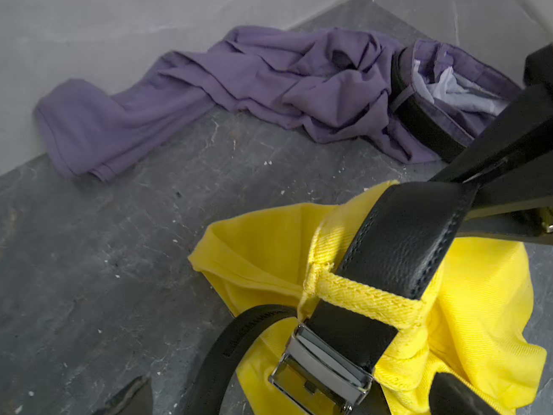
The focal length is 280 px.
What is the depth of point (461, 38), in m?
0.607
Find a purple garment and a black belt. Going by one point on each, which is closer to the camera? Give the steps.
Purple garment: pixel (312, 81), depth: about 45.1 cm
Black belt: pixel (406, 233), depth: about 11.7 cm
Comparison: 11.7 < 45.1
Closer: black belt
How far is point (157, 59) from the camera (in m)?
0.440
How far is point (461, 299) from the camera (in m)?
0.175
